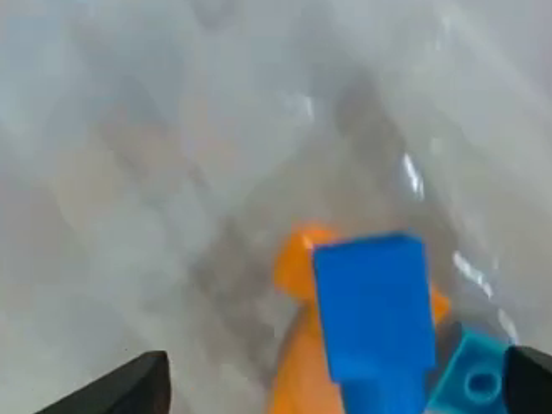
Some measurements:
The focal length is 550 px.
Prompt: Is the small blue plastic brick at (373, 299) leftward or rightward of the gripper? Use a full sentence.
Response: To bring the tool in line with the small blue plastic brick at (373, 299), nudge it right.

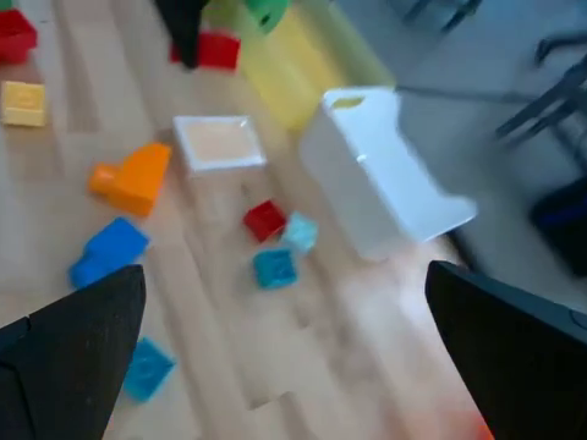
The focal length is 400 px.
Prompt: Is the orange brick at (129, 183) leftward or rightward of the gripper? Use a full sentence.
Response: To bring the tool in line with the orange brick at (129, 183), nudge it left.

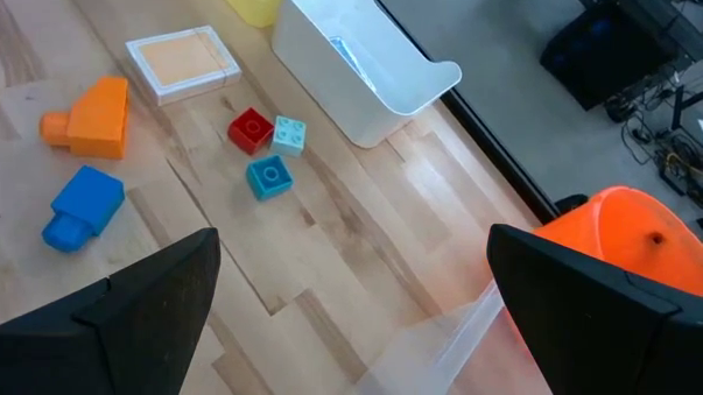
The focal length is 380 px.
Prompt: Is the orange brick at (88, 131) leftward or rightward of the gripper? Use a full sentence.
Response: To bring the tool in line with the orange brick at (88, 131), nudge it left.

